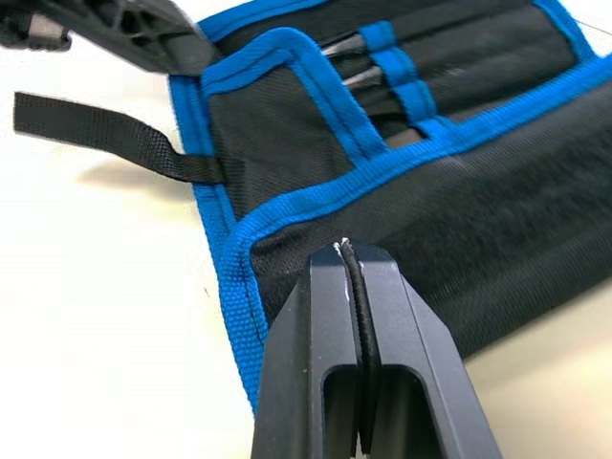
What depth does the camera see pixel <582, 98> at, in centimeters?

Around 12.5 cm.

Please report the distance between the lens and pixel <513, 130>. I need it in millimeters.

Around 123 mm.

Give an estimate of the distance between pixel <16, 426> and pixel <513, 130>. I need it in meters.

Around 0.168 m.

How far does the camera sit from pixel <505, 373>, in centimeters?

Around 9.7 cm.

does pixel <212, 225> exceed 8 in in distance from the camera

No.

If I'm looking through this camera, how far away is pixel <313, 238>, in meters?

Around 0.109 m.

